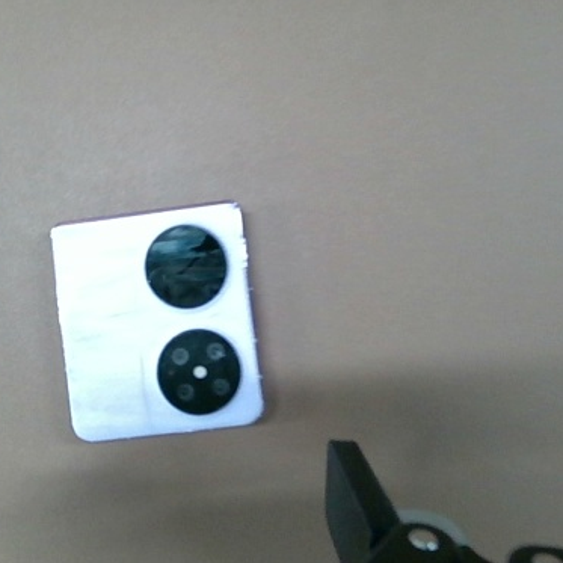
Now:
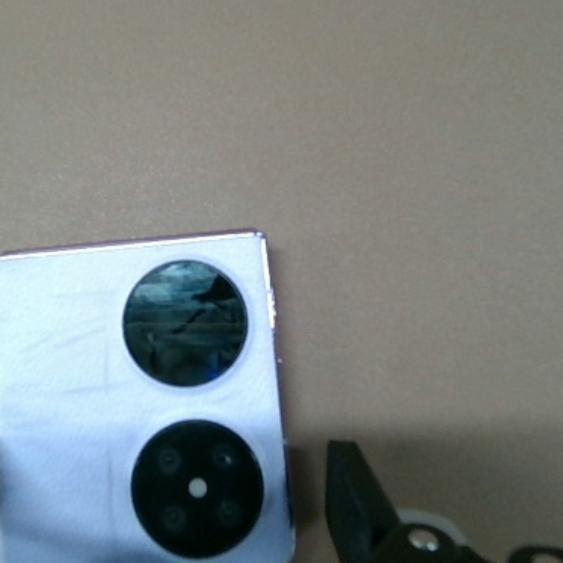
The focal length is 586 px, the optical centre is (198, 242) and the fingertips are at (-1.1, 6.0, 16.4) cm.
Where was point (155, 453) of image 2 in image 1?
[171, 351]
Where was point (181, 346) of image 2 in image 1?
[184, 282]
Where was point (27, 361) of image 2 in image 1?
[82, 297]
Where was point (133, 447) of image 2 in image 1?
[156, 349]
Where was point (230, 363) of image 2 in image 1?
[217, 291]
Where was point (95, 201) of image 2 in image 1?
[117, 183]
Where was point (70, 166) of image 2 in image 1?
[95, 157]
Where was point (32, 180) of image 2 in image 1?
[69, 168]
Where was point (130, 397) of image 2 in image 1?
[152, 317]
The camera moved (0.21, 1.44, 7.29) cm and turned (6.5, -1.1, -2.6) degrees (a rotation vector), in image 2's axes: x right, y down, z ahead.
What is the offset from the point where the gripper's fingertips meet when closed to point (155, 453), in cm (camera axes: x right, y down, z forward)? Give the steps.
Match in image 1: (171, 351)
Lens distortion: small
Without the rotation = (171, 351) rotated by (-6.5, 1.1, 2.6) degrees = (175, 420)
Shift in y = 420 - 453 = -33 px
Pixels from centre = 420 - 242 = 178 px
Depth = (focal length * move down - pixels from centre * move ahead) / shift = (586 * 1.44 - 178 * 7.29) / (-33) = (843.84 - 1297.62) / (-33) = -453.78 / (-33) = 13.8 cm
Right of the camera = (x - centre x) * depth / focal length = (155 - 198) * 13.8 / 586 = -1.0 cm
Down from the camera = (y - centre y) * depth / focal length = (453 - 242) * 13.8 / 586 = 5.0 cm
From the fingertips = (right, down, depth) - fingertips = (-1.0, 5.0, 13.8) - (-1.1, 6.0, 16.4) = (0.1, -1.0, -2.6) cm
Between the fingers? maybe
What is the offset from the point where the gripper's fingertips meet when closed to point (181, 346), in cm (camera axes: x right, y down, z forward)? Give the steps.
Match in image 1: (184, 282)
Lens distortion: small, but the point shifts too little to triangulate reliably
Depth ≈ 15.2 cm
Right of the camera = (x - centre x) * depth / focal length = (181 - 198) * 15.2 / 586 = -0.4 cm
Down from the camera = (y - centre y) * depth / focal length = (346 - 242) * 15.2 / 586 = 2.7 cm
From the fingertips = (right, down, depth) - fingertips = (-0.4, 2.7, 15.2) - (-1.1, 6.0, 16.4) = (0.7, -3.3, -1.2) cm
Between the fingers? no
